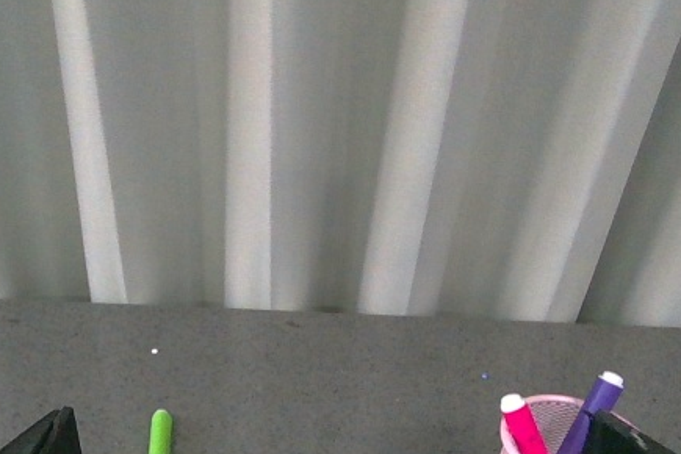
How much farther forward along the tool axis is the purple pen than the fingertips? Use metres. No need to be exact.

around 0.21 m

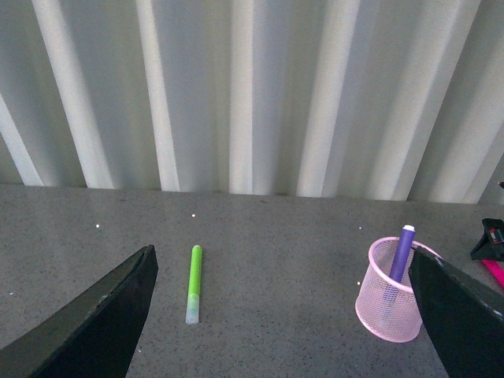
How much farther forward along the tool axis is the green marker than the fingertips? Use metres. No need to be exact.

around 0.25 m

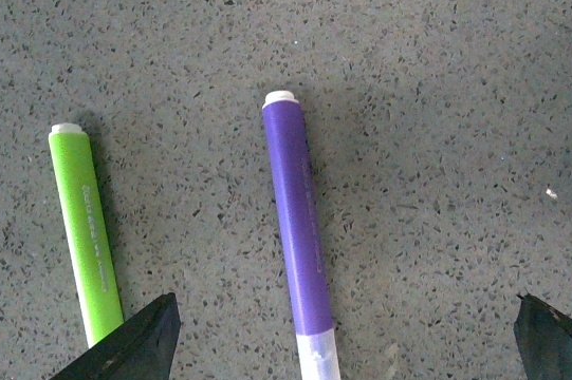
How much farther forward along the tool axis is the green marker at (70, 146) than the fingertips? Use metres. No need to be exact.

around 0.09 m

